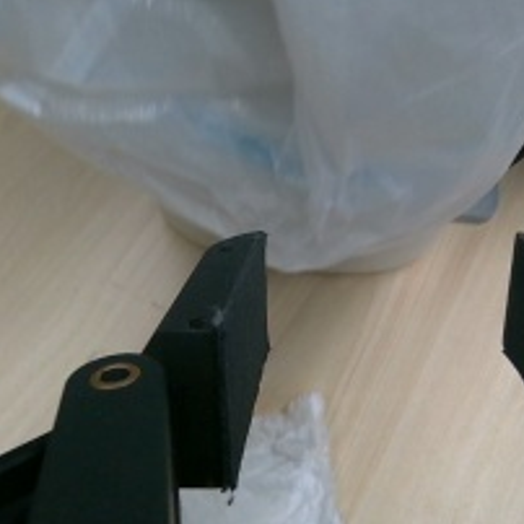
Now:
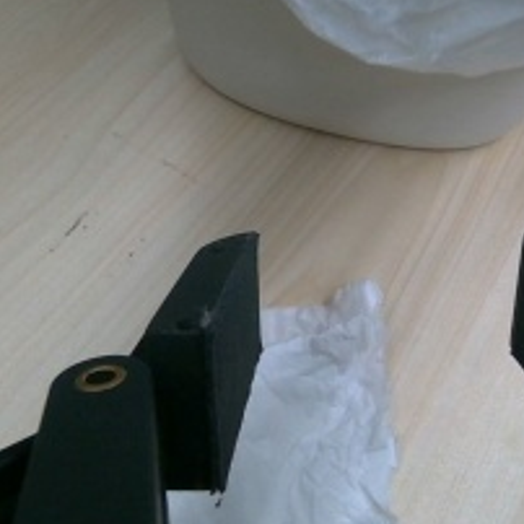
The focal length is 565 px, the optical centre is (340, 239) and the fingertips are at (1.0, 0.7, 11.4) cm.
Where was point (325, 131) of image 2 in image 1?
[277, 266]
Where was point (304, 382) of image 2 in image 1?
[269, 477]
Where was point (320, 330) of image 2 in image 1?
[278, 436]
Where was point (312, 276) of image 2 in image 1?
[273, 389]
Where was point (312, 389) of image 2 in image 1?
[274, 482]
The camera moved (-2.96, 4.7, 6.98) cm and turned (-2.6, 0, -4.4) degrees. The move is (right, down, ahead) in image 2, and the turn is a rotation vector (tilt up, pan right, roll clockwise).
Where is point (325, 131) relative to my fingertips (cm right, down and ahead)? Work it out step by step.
In image 1: (277, 266)
Lens distortion: small
With the camera's turn undone = (277, 266) rotated by (2.6, 0, 4.4) degrees = (276, 235)
Parallax in y = 235 - 131 = 104 px
Pixels from centre = 235 - 239 = -4 px
Depth = (focal length × move down - pixels from centre × move ahead) / parallax = (565 × 4.7 - (-4) × 6.98) / 104 = (2655.5 - (-27.92)) / 104 = 2683.42 / 104 = 25.8 cm
Right of the camera = (x - centre x) × depth / focal length = (325 - 340) × 25.8 / 565 = -0.7 cm
Down from the camera = (y - centre y) × depth / focal length = (131 - 239) × 25.8 / 565 = -4.9 cm
From the fingertips = (right, down, depth) - fingertips = (-0.7, -4.9, 25.8) - (1.0, 0.7, 11.4) = (-1.7, -5.6, 14.4) cm
Between the fingers? no
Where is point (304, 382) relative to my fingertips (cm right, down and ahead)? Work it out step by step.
In image 1: (269, 477)
Lens distortion: small
With the camera's turn undone = (269, 477) rotated by (2.6, 0, 4.4) degrees = (253, 441)
Parallax in y = 441 - 382 = 59 px
Pixels from centre = 441 - 239 = 202 px
Depth = (focal length × move down - pixels from centre × move ahead) / parallax = (565 × 4.7 - 202 × 6.98) / 59 = (2655.5 - 1409.96) / 59 = 1245.54 / 59 = 21.1 cm
Right of the camera = (x - centre x) × depth / focal length = (304 - 340) × 21.1 / 565 = -1.3 cm
Down from the camera = (y - centre y) × depth / focal length = (382 - 239) × 21.1 / 565 = 5.3 cm
From the fingertips = (right, down, depth) - fingertips = (-1.3, 5.3, 21.1) - (1.0, 0.7, 11.4) = (-2.3, 4.6, 9.7) cm
Between the fingers? no
